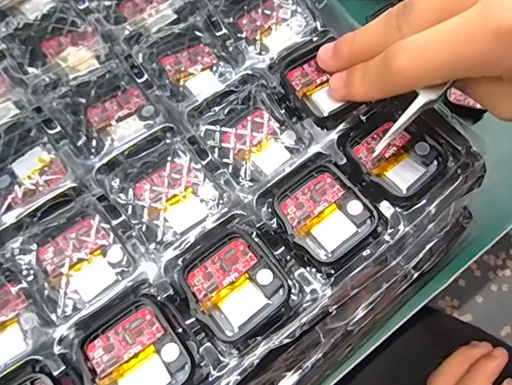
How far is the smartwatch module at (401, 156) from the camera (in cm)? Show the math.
Edges: (372, 130), (425, 185)
True size ≈ 3.7 cm
Size in the image = √((425 − 372)² + (185 − 130)²) = 76 px
Focal length ≈ 400 px
Depth = focal length × true size ÷ size in the image = 400 × 3.7 ÷ 76 = 19.5 cm
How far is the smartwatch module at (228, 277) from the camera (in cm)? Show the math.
Edges: (186, 253), (253, 333)
True size ≈ 4.6 cm
Size in the image = √((253 − 186)² + (333 − 253)²) = 104 px
Depth = focal length × true size ÷ size in the image = 400 × 4.6 ÷ 104 = 17.7 cm
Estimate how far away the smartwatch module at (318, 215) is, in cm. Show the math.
Edges: (297, 184), (351, 249)
True size ≈ 4.0 cm
Size in the image = √((351 − 297)² + (249 − 184)²) = 85 px
Depth = focal length × true size ÷ size in the image = 400 × 4.0 ÷ 85 = 18.8 cm
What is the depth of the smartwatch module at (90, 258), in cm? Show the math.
Edges: (44, 289), (118, 237)
True size ≈ 4.2 cm
Size in the image = √((118 − 44)² + (289 − 237)²) = 90 px
Depth = focal length × true size ÷ size in the image = 400 × 4.2 ÷ 90 = 18.7 cm
